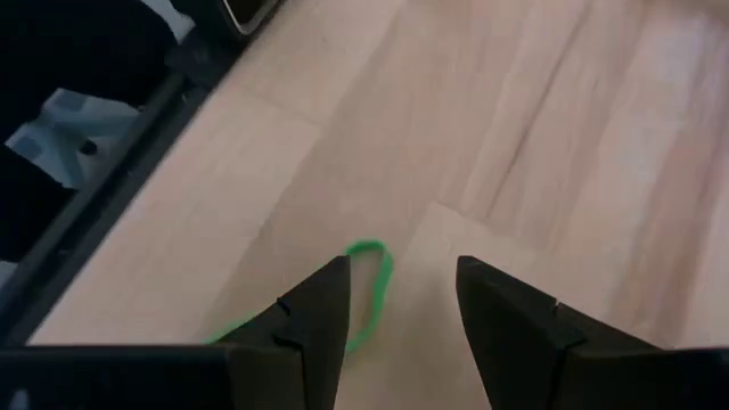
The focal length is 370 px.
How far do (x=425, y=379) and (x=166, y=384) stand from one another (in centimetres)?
9.6

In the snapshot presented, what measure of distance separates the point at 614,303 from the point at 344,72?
127 mm

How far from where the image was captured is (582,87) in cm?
14.6

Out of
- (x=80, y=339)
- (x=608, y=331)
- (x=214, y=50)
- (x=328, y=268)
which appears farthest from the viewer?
(x=214, y=50)

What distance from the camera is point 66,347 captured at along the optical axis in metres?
0.036

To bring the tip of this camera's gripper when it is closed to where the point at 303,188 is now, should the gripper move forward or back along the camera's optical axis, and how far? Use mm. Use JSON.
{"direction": "forward", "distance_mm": 22}

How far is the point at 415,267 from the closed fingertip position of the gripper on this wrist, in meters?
0.017

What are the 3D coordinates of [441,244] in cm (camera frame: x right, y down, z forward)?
(2.5, 1.2, 12.8)

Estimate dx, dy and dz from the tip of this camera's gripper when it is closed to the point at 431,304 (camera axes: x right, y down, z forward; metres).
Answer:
(0.010, 0.013, 0.013)

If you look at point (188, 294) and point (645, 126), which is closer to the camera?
point (188, 294)

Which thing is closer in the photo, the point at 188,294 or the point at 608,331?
the point at 608,331

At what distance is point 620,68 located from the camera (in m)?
0.149

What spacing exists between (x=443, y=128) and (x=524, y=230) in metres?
0.047

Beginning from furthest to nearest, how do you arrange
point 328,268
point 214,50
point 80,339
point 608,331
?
point 214,50, point 80,339, point 328,268, point 608,331

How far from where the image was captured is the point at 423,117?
140mm

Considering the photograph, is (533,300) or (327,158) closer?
(533,300)

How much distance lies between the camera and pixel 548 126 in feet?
0.462

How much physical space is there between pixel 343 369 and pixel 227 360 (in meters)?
0.089

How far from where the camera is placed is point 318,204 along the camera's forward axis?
0.130m

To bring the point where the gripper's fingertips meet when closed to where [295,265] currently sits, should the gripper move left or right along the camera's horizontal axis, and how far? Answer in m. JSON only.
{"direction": "left", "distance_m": 0.035}

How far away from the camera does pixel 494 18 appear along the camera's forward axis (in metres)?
0.153

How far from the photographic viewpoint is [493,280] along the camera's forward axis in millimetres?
87

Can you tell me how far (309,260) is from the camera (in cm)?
12.5

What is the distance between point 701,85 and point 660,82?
16 millimetres

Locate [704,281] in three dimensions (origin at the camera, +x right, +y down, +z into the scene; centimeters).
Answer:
(11.6, 2.6, 12.7)

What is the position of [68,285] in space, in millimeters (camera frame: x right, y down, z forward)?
(-98, 25, 120)

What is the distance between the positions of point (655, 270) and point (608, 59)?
0.085m
